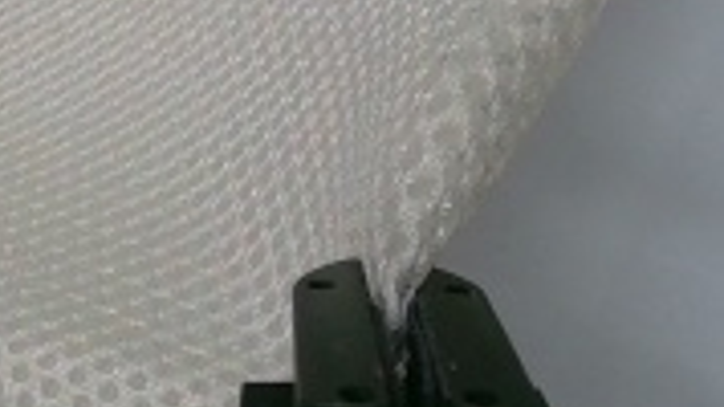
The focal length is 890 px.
Input: I'm wondering how far pixel (315, 172) is from pixel (644, 343). In centimeters, please.
Output: 6.1
Input: What's the camera's distance to pixel (547, 160)? In centimeters, please.
Output: 16.0
Input: Next, the distance between pixel (339, 128) and pixel (677, 311). In centimeters, please.
Output: 6.4
Input: Straight-line distance, pixel (335, 172) to pixel (628, 79)? In centimeters, please.
Output: 5.7
Input: Looking at this photo, what's the depth of pixel (628, 79)? In centimeters, please.
Output: 16.6
Input: distance from camera to pixel (335, 172)? In centimeters, please.
Output: 15.1
